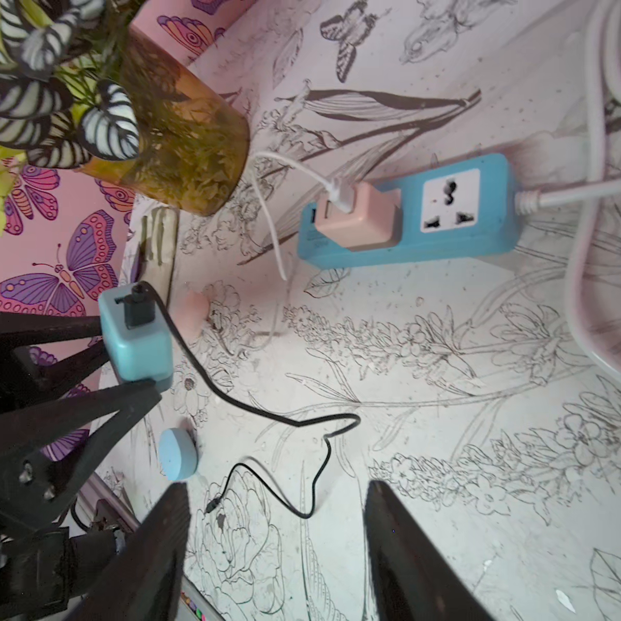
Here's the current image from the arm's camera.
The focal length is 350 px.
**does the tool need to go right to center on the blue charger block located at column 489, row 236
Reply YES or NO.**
YES

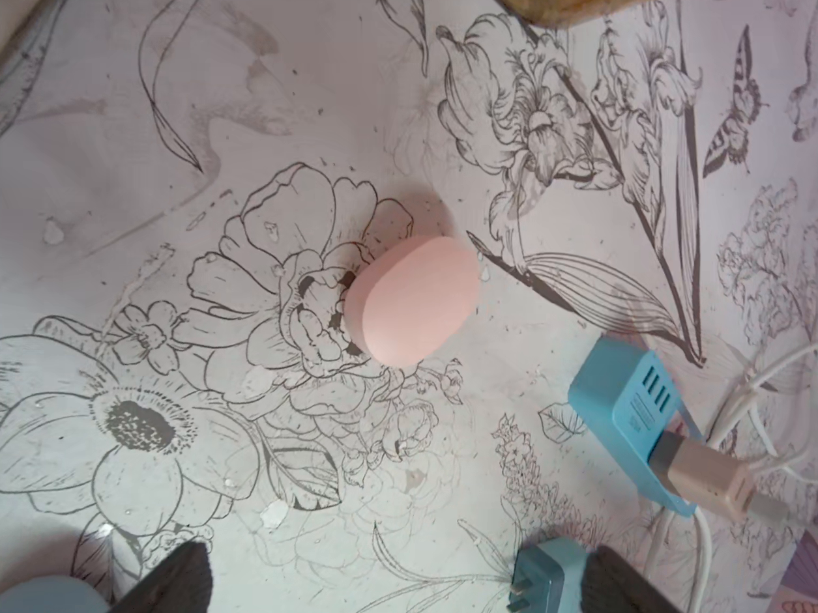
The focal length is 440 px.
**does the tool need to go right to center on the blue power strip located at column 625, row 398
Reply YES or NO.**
YES

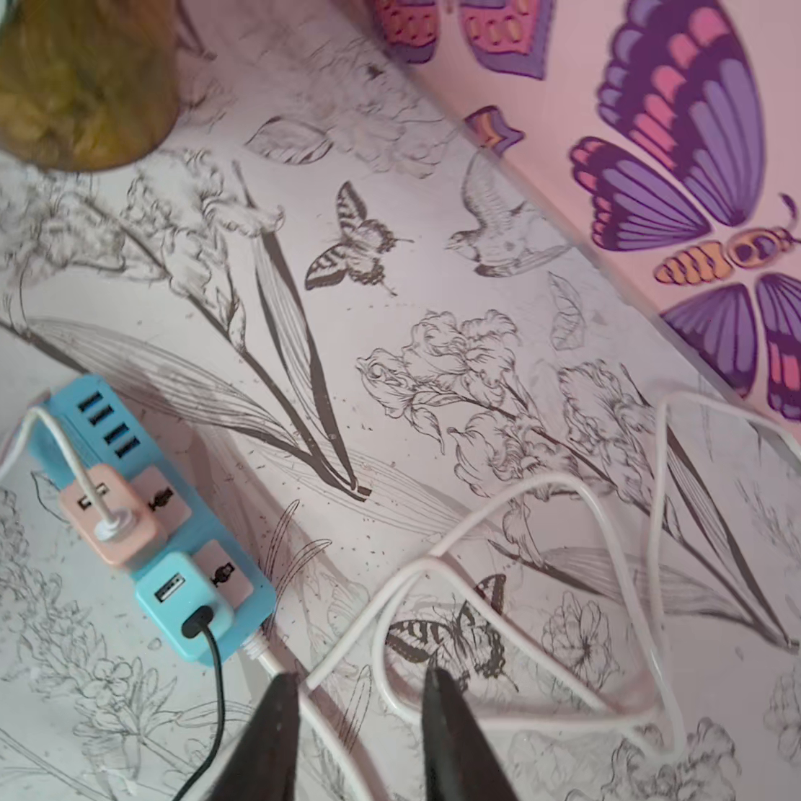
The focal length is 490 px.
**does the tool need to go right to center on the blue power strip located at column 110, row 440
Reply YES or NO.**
NO

